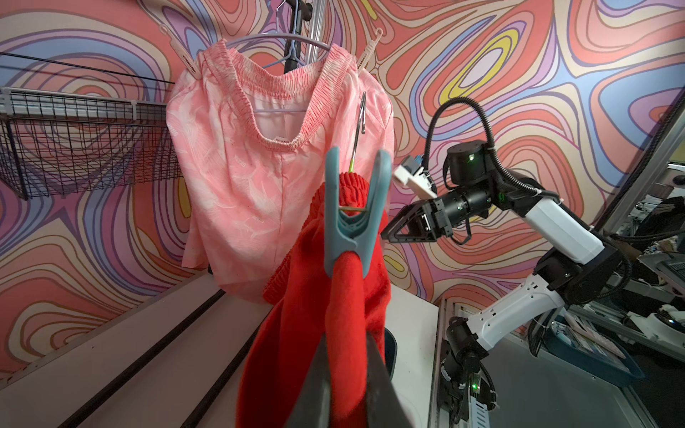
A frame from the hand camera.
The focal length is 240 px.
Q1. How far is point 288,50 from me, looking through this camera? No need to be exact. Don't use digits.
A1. forty-nine centimetres

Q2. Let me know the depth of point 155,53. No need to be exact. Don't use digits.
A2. forty-nine centimetres

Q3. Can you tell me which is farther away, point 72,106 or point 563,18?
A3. point 563,18

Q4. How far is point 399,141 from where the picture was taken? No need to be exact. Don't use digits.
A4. eighty-three centimetres

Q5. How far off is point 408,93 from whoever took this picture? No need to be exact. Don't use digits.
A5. seventy-eight centimetres

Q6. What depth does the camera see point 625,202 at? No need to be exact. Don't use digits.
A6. sixty-two centimetres

